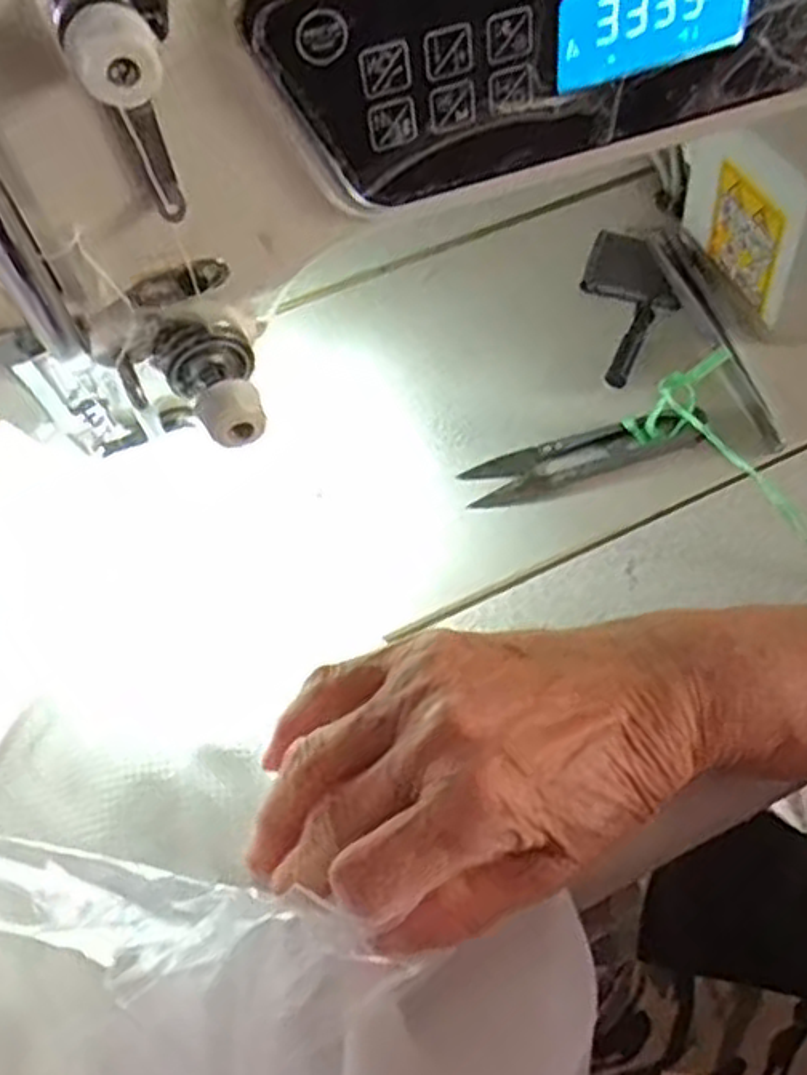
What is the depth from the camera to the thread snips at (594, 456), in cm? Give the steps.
Edge pixels: (468, 506), (696, 431)
Actual size parallel to the image plane ≈ 9.6 cm
Apparent size = √((696 − 468)² + (506 − 431)²) = 240 px
Focal length ≈ 970 px
Depth = focal length × actual size / apparent size = 970 × 9.6 / 240 = 38.8 cm
